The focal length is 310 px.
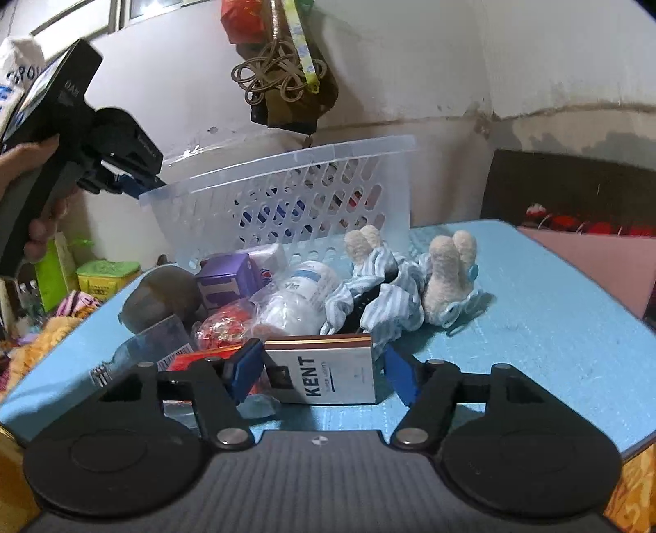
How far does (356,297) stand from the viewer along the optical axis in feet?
0.64

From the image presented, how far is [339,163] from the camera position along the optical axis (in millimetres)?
237

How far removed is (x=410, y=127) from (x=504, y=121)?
45.3 centimetres

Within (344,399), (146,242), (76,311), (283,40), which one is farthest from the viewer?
(146,242)

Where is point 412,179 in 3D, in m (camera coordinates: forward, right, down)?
(1.181, 0.365, -0.402)

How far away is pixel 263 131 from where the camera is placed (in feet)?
3.39

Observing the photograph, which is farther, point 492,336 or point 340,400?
point 492,336

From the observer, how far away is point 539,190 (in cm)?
88.1

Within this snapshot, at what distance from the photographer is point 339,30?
0.92 meters

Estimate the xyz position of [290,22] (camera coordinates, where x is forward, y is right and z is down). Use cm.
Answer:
(68.0, -9.9, -76.5)

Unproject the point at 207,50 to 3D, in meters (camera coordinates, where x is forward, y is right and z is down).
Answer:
(0.876, -0.450, -0.873)

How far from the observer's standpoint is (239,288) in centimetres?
22.5

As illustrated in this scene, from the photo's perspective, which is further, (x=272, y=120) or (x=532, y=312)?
(x=272, y=120)

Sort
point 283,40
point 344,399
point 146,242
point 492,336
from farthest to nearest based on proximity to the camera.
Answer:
point 146,242 > point 283,40 > point 492,336 > point 344,399

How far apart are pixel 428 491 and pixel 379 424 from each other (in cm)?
10.7

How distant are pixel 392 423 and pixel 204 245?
231 mm

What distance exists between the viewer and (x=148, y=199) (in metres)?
0.25

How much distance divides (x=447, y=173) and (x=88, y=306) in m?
1.52

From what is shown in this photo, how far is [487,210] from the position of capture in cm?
118.4

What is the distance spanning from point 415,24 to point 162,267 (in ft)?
4.48

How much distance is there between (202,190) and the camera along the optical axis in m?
0.25

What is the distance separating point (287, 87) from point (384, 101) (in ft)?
1.52
